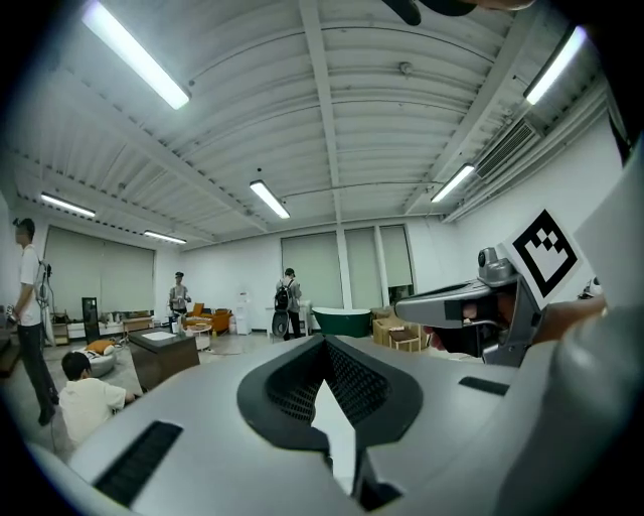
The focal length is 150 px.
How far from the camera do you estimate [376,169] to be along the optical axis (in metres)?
2.189

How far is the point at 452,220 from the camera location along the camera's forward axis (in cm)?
350.0

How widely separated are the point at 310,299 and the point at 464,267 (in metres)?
4.285

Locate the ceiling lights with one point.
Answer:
[136, 55]

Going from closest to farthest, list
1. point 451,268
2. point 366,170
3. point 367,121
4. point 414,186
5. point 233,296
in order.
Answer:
point 367,121, point 366,170, point 414,186, point 451,268, point 233,296

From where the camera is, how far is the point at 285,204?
305.2 centimetres

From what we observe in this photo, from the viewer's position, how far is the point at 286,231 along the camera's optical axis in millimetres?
4083

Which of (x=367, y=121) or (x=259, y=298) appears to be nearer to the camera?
(x=367, y=121)

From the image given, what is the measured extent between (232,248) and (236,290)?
1.270 m

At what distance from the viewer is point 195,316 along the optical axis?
359.0cm

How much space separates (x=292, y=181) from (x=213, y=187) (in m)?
1.300

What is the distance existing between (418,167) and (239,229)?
445.6 centimetres

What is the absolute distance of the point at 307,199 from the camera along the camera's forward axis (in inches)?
116.96

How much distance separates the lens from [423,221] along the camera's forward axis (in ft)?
11.830

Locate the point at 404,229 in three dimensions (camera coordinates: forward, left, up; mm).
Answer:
(3775, -2198, 820)

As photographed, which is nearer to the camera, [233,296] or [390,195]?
[390,195]

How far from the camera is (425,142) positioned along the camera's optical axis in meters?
1.542

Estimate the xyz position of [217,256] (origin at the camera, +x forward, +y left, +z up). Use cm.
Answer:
(418.8, 325.5, 9.8)
